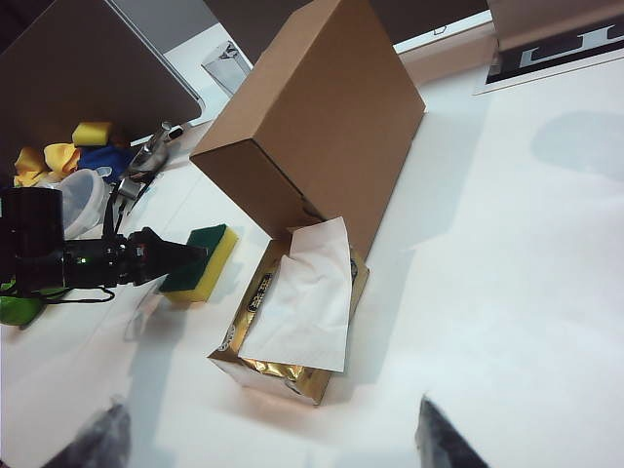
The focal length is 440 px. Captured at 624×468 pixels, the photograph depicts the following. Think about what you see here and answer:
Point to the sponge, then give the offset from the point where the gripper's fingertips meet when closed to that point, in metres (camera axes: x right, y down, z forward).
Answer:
(206,261), offset (-0.132, 0.000, 0.465)

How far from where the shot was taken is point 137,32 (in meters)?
0.84

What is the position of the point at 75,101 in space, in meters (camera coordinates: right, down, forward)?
(-0.560, -0.303, 1.033)

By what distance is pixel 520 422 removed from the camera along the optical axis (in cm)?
27.6

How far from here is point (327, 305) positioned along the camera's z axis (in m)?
0.36

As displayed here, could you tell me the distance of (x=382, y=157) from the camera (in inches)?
18.28

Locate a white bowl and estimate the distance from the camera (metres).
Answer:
[73, 190], 0.925 metres

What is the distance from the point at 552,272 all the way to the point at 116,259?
44.5cm

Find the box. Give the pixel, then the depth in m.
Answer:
[312, 117], 0.385 m

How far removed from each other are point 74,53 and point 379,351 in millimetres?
895

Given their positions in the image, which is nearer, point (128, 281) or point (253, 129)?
point (253, 129)

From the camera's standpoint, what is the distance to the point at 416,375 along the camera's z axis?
33.3cm

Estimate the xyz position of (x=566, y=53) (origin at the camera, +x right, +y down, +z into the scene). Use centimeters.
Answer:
(26.5, -19.0, 47.2)

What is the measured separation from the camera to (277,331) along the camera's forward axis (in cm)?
36.1

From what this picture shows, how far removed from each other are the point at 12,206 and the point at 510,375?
498mm

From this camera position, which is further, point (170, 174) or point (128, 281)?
point (170, 174)

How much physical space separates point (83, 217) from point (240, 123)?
59.3 cm

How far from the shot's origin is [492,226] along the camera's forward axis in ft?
1.25

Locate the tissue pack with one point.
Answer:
(293, 323)

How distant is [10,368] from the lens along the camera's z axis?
0.75 m

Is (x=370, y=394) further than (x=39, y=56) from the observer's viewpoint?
No
